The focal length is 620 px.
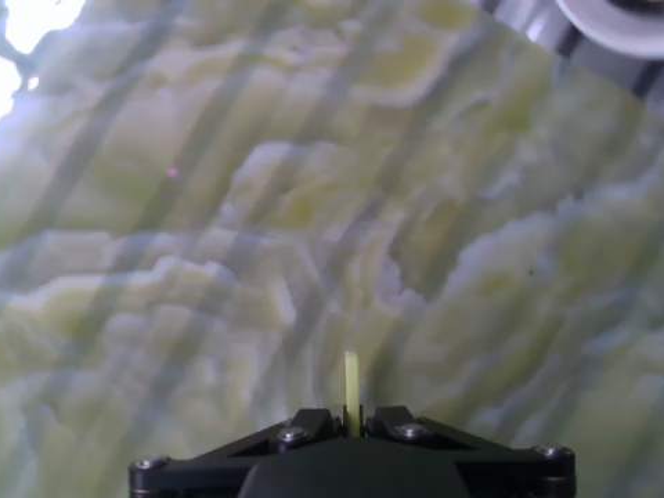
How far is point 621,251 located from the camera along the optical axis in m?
0.258

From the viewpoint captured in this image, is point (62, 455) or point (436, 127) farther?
point (62, 455)

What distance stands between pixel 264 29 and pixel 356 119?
0.182 ft

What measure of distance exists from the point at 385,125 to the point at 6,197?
17.1 cm

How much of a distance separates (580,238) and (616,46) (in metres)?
0.082

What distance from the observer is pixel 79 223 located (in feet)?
0.928

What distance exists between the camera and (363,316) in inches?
10.65

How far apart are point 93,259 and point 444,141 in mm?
162

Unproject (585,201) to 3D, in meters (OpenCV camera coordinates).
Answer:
(0.107, -0.020, 0.259)

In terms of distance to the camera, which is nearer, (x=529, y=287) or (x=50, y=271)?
(x=529, y=287)

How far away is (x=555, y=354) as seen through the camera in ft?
0.859

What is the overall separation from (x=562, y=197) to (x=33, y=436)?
10.01 inches

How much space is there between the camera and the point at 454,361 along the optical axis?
267mm

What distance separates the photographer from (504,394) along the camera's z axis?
10.42 inches

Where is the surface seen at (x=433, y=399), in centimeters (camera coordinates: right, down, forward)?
(4.4, 6.5, 26.8)

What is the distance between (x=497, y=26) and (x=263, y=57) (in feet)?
0.330

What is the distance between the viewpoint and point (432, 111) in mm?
265

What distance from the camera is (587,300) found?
26.0 centimetres

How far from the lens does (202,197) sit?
0.907ft

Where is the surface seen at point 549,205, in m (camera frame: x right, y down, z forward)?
(0.092, -0.018, 0.260)
